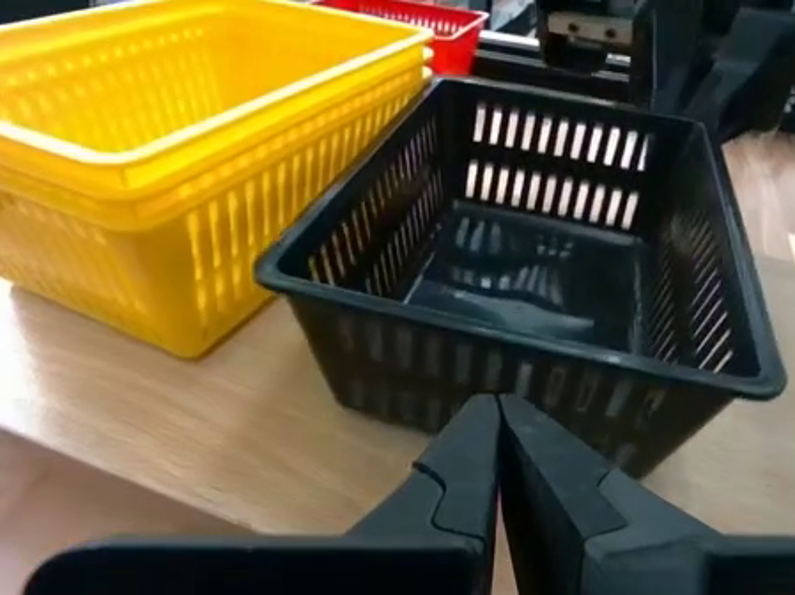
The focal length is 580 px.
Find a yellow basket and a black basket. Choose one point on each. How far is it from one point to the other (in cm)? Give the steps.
Yellow basket: at (121, 135), depth ≈ 22.4 cm
Black basket: at (517, 259), depth ≈ 23.9 cm
Difference in the image plane ≈ 16.4 cm
Depth difference = 23.9 − 22.4 = 1.5 cm
Distance = √(difference in the image plane² + depth difference²) = √(16.4² + 1.5²) = 16.5 cm
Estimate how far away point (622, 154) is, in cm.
23.4
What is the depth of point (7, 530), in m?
0.17
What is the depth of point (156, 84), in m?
0.23
